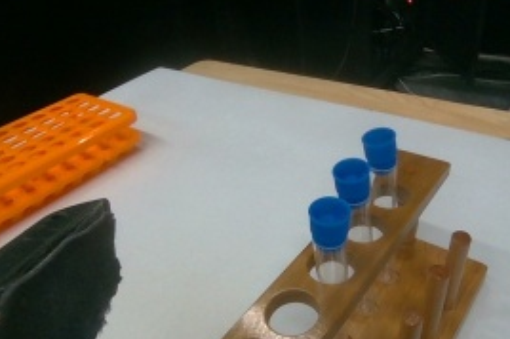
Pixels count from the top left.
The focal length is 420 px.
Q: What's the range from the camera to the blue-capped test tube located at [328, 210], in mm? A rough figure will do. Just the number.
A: 166
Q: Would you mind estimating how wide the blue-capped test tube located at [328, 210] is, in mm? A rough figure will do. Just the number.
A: 13
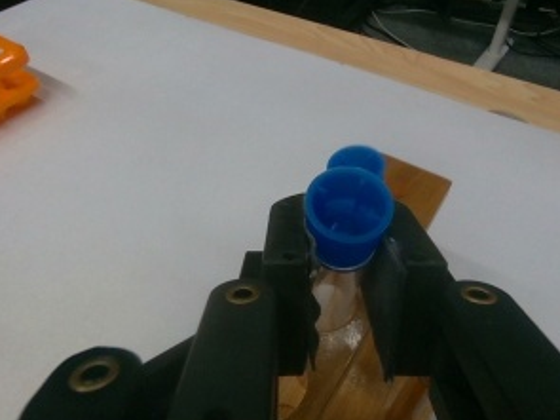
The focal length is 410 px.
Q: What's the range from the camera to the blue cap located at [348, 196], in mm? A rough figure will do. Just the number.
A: 91
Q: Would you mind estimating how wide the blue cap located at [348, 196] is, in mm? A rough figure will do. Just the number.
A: 18
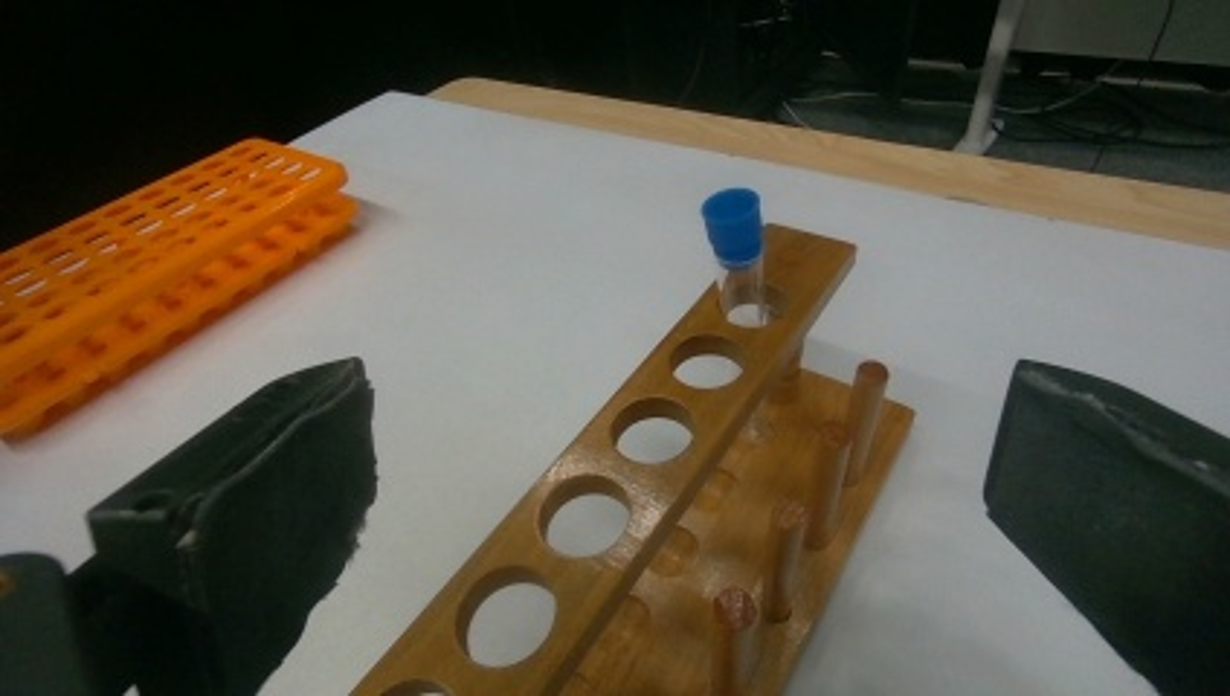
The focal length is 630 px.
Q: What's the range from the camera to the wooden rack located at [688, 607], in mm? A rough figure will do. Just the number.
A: 206
